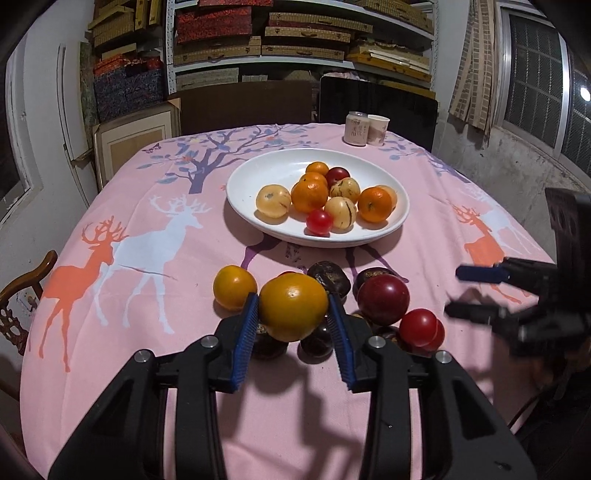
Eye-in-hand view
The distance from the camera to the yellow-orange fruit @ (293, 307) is 10 centimetres.
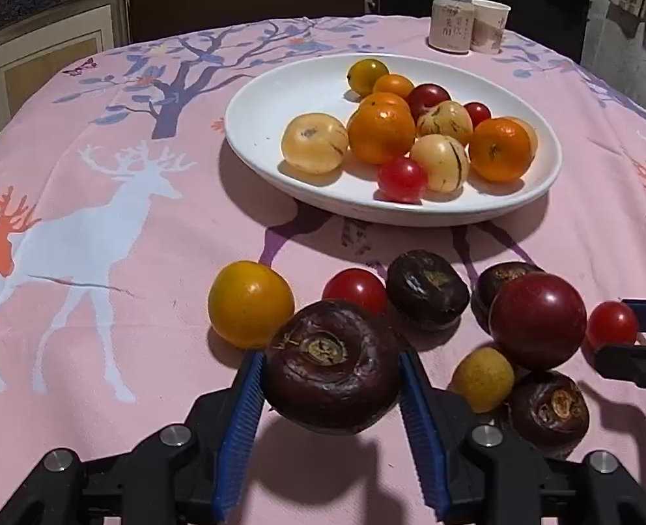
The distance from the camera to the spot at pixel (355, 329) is 12 centimetres.
